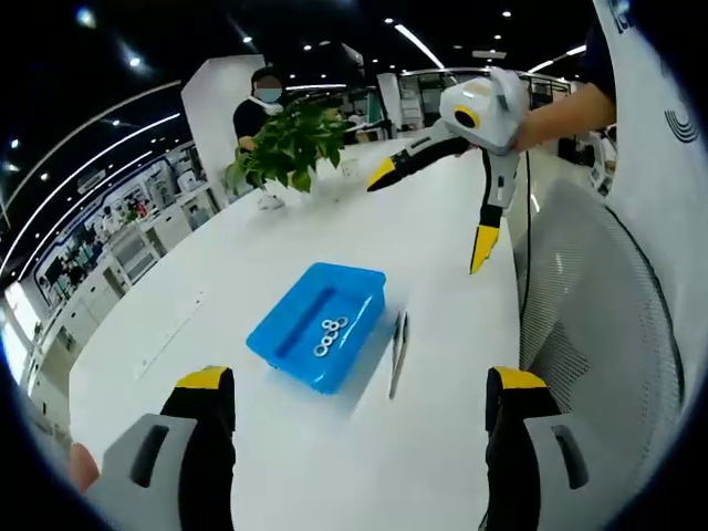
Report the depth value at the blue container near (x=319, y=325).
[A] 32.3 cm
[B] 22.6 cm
A
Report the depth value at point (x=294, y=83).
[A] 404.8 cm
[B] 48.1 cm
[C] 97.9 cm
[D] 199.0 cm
A
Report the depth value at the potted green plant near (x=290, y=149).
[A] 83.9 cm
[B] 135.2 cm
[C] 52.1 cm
C
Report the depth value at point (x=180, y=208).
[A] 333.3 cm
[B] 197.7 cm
B
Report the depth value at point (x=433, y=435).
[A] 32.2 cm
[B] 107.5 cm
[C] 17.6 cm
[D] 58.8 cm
C
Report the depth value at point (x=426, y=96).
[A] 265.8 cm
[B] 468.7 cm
B
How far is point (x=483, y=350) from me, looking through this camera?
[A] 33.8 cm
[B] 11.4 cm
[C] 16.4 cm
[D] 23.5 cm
D
